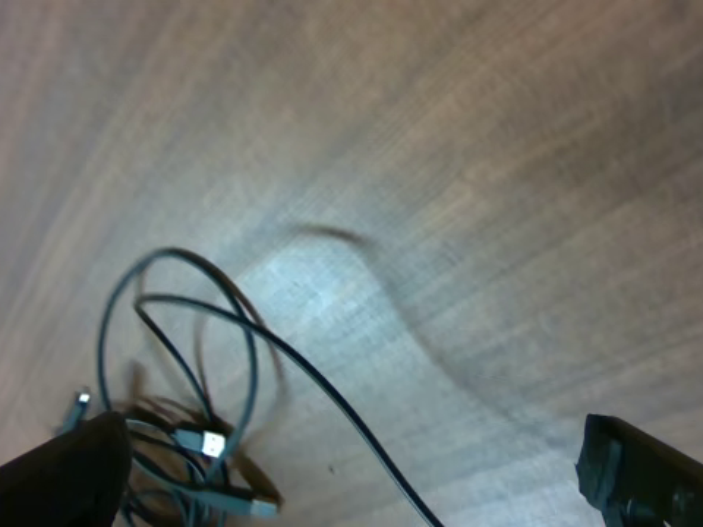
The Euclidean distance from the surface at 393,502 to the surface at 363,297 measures 10 centimetres.
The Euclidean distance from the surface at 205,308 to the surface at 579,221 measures 18 centimetres.
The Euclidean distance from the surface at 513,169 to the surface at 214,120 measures 13 centimetres.
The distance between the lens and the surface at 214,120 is 21 centimetres.
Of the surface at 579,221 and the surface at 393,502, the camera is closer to the surface at 579,221.
